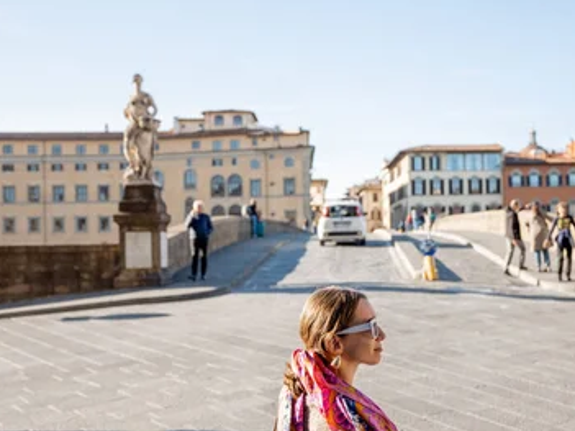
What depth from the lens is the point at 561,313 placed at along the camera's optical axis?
32.2ft

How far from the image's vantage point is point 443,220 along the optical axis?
45.3 meters

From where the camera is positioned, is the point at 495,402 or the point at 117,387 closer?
the point at 495,402

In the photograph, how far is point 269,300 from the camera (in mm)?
12279

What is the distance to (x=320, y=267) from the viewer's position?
61.3 feet

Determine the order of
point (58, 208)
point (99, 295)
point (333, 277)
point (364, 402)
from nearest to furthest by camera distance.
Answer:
point (364, 402) < point (99, 295) < point (333, 277) < point (58, 208)

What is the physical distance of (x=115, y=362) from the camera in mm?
7433

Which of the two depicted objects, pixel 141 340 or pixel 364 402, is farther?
pixel 141 340

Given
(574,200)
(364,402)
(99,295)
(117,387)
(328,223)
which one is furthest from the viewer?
(574,200)

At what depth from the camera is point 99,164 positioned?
81790 millimetres

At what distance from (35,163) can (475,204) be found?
4796 centimetres

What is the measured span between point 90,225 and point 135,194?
2722 inches

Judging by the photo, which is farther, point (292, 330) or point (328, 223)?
point (328, 223)

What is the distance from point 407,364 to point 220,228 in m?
18.3

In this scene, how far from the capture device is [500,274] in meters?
16.0

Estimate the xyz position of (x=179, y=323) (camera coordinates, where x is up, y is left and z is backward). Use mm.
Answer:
(-1476, 1461, -9955)

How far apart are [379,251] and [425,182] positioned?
165ft

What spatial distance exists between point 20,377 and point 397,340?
391 centimetres

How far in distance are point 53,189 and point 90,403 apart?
79861mm

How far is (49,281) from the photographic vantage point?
15629 millimetres

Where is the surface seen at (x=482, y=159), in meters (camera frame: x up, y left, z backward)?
(5.61, -19.58, -70.99)

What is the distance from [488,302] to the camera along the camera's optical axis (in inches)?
438

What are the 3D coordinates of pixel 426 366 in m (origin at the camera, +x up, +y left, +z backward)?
(-1.43, -1.32, -6.70)
